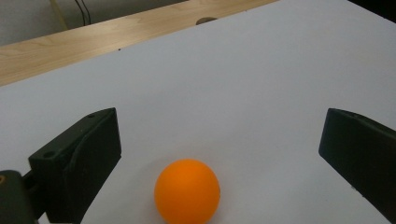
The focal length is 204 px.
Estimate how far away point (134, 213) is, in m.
0.136
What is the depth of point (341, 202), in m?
0.150
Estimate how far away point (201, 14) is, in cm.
34.3
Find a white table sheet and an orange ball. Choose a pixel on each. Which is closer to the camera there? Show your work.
White table sheet: at (242, 80), depth: about 22.2 cm
Orange ball: at (187, 196), depth: about 11.3 cm
Comparison: 11.3 < 22.2
Answer: orange ball
